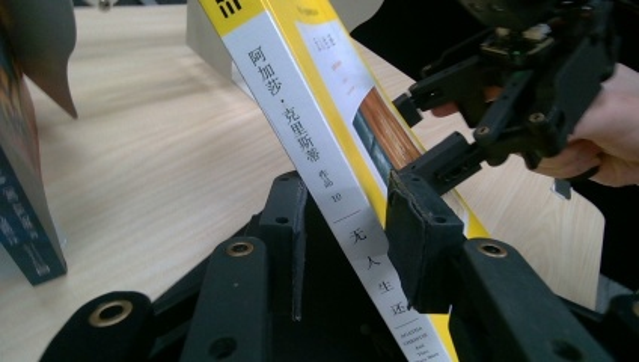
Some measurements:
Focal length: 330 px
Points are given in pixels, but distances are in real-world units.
pixel column 124, row 98 ↔ pixel column 77, row 270 distance - 17 cm
camera-to-pixel column 392, row 71 distance - 52 cm
pixel column 240, row 79 observed depth - 37 cm
camera proximity pixel column 77, row 270 vs pixel column 103, row 139 - Pixel column 77, row 270
3D distance between pixel column 240, row 79 and pixel column 103, row 139 - 16 cm
